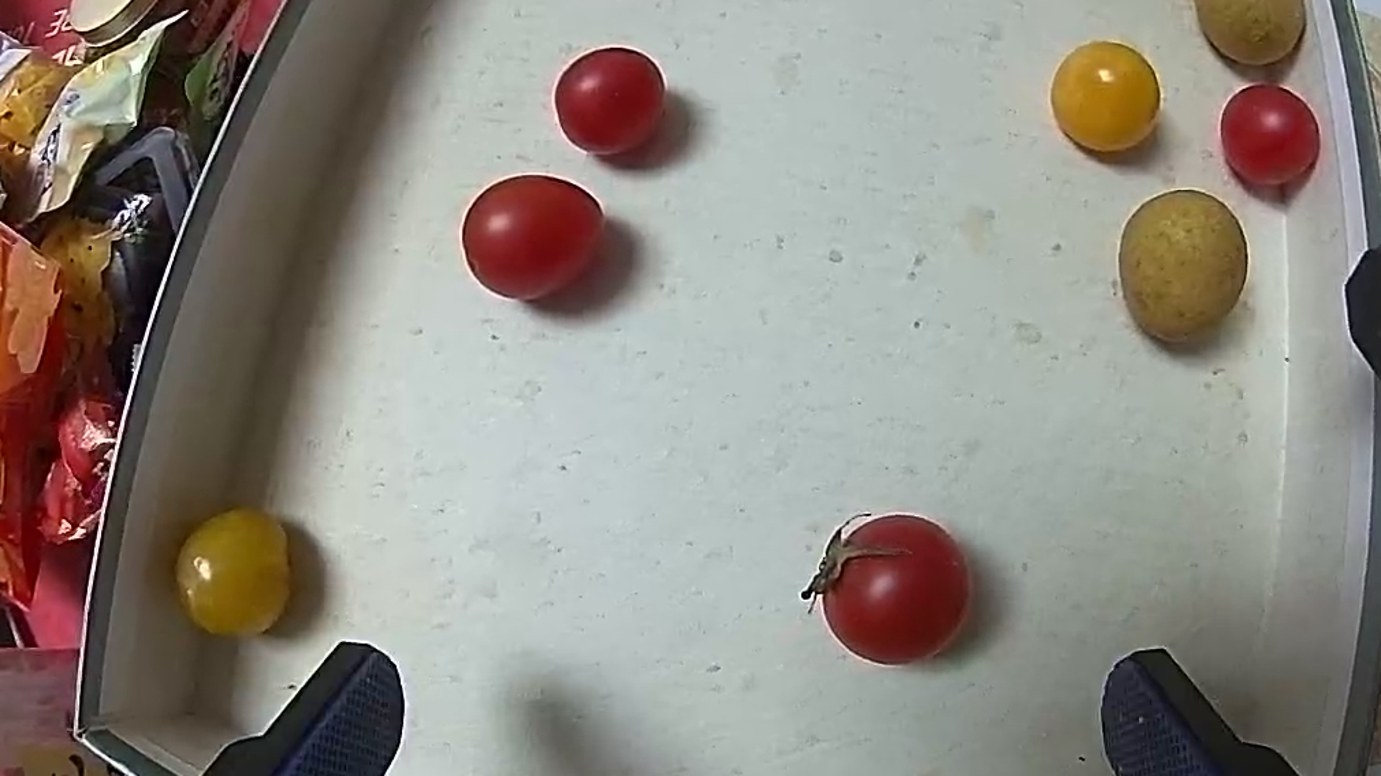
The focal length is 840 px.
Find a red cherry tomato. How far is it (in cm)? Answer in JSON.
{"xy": [531, 230], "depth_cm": 13.2}
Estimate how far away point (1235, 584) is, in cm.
13.7
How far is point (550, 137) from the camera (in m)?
0.157
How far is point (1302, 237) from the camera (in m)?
0.145
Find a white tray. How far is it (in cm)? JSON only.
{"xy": [576, 514], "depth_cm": 14.2}
